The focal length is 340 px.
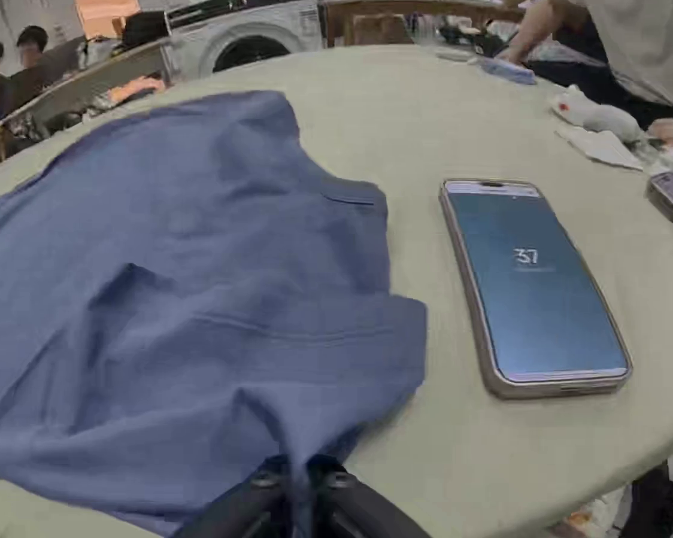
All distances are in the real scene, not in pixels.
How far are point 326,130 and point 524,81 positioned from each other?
49.3 centimetres

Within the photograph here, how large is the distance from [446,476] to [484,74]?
0.70m

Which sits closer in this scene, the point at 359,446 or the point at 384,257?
the point at 359,446

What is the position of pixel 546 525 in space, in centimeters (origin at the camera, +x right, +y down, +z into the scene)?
(8.2, 8.9, 8.6)

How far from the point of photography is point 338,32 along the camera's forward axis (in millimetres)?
1213

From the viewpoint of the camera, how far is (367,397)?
11.3 centimetres

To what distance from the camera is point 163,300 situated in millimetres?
145

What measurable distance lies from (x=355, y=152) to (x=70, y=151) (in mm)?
410

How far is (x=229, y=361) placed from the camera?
12.5cm

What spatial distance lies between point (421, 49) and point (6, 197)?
3.434 ft

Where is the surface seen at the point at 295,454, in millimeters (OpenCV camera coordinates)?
(-12, 57, 94)

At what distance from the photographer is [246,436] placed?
4.05 inches

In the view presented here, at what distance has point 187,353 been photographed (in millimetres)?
124

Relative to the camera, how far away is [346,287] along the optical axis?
14.8cm

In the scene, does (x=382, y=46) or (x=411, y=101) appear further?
(x=382, y=46)

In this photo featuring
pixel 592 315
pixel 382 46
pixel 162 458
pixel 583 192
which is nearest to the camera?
pixel 162 458

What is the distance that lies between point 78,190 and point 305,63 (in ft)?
2.15

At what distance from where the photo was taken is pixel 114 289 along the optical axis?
145 mm

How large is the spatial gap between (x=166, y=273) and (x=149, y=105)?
77.4 centimetres

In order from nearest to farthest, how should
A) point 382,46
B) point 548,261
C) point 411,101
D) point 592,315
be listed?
point 592,315, point 548,261, point 411,101, point 382,46

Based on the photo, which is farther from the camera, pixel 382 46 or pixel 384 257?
pixel 382 46

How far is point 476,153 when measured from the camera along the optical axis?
0.27 m

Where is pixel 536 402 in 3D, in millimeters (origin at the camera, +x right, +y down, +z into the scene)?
(83, 51, 117)
